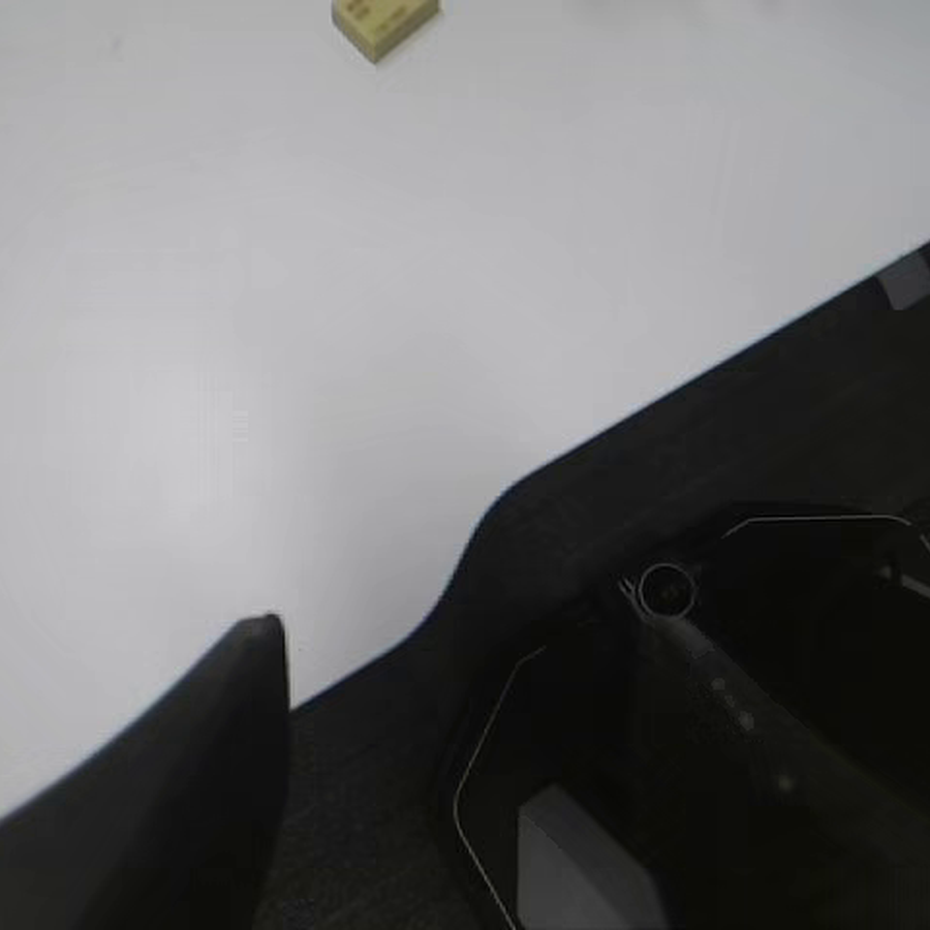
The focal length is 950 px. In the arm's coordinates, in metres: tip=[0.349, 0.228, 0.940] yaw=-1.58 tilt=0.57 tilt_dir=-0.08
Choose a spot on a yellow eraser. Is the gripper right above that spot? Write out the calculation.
Yellow eraser: at (380, 37)
Going straight down, the gripper lands at: (418, 647)
Gap right in the image ~ -0.016 m
Gap up in the image ~ 0.199 m
Image right, in the arm's axes = (cos(yaw), sin(yaw)) = (cos(-1.58), sin(-1.58)) = (-0.009, -1.000)
Image up, in the arm's axes = (-sin(yaw), cos(yaw)) = (1.000, -0.009)
Move = gap right * image right + gap up * image up = -0.016 * (-0.009, -1.000) + 0.199 * (1.000, -0.009) = (0.199, 0.014) m
Target = tip + move = (0.349, 0.228) + (0.199, 0.014) = (0.548, 0.242) m
Length of the move = sqrt(0.199**2 + 0.014**2) = 0.199 m
Lined up (within 0.02 m)? 0.199 >= 0.02, so no
